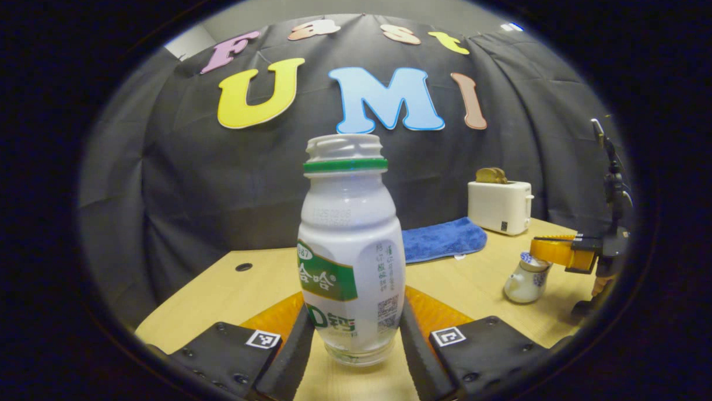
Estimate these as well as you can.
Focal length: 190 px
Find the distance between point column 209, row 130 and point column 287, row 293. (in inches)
24.3 in
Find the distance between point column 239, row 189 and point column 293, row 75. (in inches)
18.2 in
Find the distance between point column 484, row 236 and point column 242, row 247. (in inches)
29.4 in
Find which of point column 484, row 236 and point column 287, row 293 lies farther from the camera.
Point column 484, row 236
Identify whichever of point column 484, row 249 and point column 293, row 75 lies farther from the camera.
Point column 293, row 75
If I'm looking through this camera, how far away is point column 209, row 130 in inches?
17.4 in
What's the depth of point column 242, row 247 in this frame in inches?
21.1 in
